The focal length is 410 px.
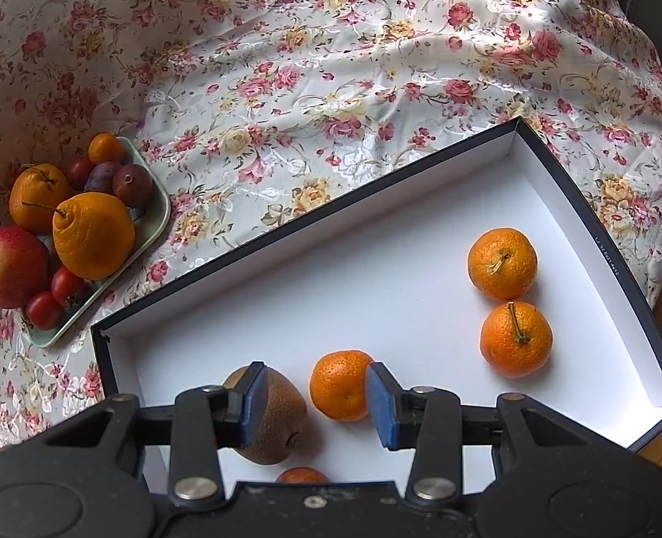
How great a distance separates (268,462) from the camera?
20.6 centimetres

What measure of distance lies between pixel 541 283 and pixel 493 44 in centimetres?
19.1

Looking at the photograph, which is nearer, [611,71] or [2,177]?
[611,71]

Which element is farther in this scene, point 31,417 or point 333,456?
point 31,417

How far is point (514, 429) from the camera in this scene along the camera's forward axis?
0.073 meters

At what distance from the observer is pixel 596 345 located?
8.41 inches

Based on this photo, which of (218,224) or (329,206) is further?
(218,224)

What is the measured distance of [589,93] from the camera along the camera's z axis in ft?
0.870

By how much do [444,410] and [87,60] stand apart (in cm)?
40.0

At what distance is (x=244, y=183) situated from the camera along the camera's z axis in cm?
29.8

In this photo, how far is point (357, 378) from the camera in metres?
0.206

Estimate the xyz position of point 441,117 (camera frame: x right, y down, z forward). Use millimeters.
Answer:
(83, -113, 283)

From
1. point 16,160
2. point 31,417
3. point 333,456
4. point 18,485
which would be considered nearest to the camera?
point 18,485

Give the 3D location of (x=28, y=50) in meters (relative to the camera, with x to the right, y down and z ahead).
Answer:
(-0.272, -0.199, 0.252)

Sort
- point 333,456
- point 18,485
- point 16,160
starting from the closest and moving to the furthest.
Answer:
point 18,485 < point 333,456 < point 16,160

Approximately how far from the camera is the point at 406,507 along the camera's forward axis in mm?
53

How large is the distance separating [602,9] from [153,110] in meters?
0.494

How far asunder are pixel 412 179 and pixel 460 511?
0.215m

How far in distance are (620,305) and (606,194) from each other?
89mm

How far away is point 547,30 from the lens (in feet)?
0.769

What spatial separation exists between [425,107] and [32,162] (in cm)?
35.9

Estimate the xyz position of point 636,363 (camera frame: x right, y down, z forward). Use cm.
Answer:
(19.5, 5.9, 20.1)

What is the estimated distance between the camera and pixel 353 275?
25.7 centimetres
